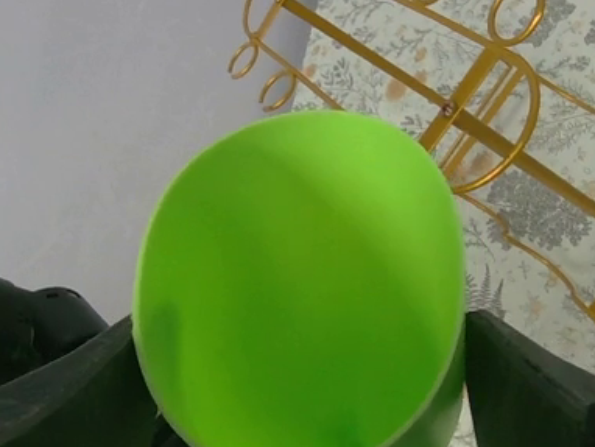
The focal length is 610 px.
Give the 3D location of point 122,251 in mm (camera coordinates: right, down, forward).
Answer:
(-269, 44, 946)

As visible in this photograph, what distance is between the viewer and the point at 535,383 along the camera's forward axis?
0.090 metres

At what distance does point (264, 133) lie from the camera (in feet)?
0.515

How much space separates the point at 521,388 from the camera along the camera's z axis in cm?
9.3

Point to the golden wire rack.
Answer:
(500, 145)

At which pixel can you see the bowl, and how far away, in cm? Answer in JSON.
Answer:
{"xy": [298, 309], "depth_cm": 18.7}

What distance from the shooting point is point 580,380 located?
0.090m

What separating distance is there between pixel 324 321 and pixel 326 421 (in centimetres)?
3.3

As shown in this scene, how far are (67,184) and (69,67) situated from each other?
167 millimetres

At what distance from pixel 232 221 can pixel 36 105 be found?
0.794 metres

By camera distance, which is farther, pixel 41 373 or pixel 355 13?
pixel 355 13

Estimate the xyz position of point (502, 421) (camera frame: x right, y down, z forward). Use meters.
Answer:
(0.035, 0.033, 0.101)

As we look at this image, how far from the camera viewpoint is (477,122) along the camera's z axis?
12.76 inches

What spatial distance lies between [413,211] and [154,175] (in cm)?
85.3

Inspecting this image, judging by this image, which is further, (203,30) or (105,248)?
(203,30)

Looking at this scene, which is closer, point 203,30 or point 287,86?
point 203,30

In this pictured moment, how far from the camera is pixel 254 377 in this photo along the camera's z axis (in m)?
0.177

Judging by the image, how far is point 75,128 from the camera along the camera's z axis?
893 mm

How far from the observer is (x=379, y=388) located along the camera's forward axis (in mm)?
189
